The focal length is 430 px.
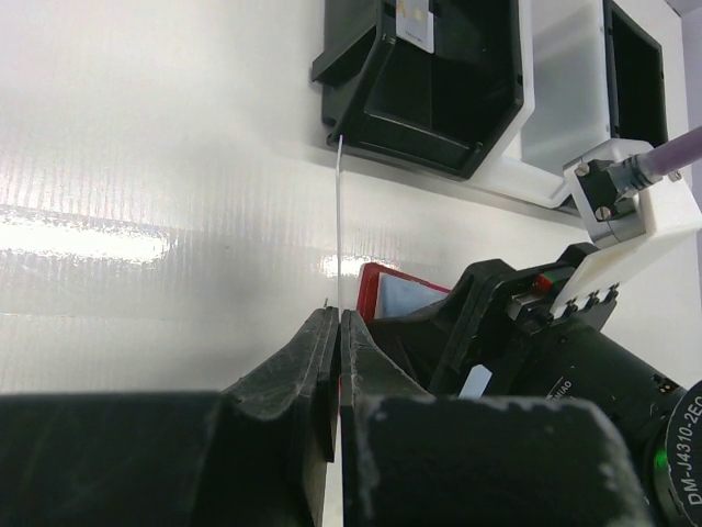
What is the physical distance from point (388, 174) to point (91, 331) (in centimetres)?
21.1

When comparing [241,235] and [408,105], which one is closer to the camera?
[241,235]

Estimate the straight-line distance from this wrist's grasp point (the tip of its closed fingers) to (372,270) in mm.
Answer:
146

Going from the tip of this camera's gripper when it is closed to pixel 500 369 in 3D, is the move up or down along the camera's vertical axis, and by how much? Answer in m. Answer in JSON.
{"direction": "down", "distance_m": 0.031}

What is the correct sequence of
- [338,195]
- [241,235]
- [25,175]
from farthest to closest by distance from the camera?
[338,195] > [241,235] > [25,175]

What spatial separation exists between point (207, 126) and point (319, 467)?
8.31 inches

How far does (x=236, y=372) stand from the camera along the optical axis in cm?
23.8

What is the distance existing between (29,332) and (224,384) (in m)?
0.093

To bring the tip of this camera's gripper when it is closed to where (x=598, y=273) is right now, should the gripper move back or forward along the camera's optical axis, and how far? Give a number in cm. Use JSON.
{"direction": "forward", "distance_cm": 2.8}

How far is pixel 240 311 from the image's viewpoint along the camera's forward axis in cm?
24.3

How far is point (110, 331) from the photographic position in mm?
205

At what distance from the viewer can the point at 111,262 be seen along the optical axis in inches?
8.19

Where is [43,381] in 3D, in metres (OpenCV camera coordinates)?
(-0.139, 0.051, 0.189)

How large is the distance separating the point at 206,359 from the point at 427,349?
0.386 ft

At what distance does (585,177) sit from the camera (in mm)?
170

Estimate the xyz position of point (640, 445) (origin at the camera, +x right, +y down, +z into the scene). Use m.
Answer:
(0.102, 0.064, 0.153)

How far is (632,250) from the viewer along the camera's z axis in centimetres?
16.5

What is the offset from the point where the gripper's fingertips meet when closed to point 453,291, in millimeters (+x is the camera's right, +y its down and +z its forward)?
(50, -5, 51)

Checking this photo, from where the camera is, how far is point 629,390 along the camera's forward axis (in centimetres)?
17.1

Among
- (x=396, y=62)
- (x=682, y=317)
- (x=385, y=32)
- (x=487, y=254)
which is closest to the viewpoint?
(x=385, y=32)

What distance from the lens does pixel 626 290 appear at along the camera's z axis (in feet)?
1.676

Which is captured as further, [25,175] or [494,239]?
[494,239]

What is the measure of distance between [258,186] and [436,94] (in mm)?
172

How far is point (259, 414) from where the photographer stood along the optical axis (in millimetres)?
41

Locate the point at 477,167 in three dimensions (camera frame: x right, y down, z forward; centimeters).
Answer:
(8.9, -7.3, 31.2)

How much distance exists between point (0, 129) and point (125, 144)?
49 mm

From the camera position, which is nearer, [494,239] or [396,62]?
[396,62]
